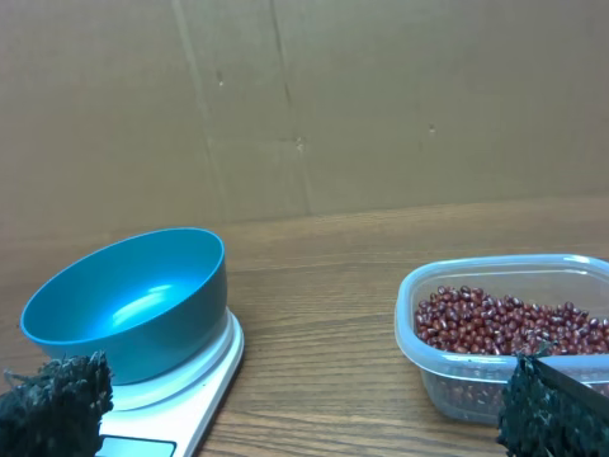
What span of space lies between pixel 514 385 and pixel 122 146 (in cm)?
71.0

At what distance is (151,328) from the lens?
11.40 inches

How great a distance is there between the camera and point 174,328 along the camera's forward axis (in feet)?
0.991

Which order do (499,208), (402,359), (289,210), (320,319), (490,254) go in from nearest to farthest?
(402,359) → (320,319) → (490,254) → (499,208) → (289,210)

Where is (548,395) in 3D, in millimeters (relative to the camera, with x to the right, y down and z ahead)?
(48, 33, 79)

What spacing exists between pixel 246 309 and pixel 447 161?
13.55 inches

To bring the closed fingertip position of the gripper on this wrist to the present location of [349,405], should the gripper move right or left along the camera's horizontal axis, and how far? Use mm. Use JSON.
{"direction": "right", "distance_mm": 33}

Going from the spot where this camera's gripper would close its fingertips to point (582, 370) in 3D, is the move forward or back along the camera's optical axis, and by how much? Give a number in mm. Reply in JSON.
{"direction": "forward", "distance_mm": 127}

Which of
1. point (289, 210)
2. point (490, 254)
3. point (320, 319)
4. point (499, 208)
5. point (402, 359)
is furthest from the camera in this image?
point (289, 210)

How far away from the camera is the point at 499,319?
29.9 centimetres

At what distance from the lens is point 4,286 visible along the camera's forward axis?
24.98 inches

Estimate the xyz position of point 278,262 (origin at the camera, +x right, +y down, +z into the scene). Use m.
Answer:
(-0.033, 0.044, 0.538)

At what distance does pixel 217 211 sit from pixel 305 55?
0.289m

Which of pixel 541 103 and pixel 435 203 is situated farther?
pixel 435 203

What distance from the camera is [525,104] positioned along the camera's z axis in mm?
524

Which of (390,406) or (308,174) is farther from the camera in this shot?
(308,174)

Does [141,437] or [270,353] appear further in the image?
[270,353]

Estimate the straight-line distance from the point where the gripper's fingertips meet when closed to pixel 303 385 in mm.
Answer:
264

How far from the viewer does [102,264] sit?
41.1 cm

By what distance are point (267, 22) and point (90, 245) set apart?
477 millimetres

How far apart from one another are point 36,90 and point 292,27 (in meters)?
0.446

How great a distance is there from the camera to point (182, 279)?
425 mm

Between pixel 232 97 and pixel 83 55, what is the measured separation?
0.247m

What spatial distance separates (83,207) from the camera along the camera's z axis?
759 mm

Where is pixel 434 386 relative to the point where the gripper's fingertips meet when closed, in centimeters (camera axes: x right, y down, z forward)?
(8.4, 7.0, 17.4)

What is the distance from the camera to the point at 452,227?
0.538 meters

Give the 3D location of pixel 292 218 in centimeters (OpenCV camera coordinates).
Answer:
(-1.9, -1.5, 66.3)
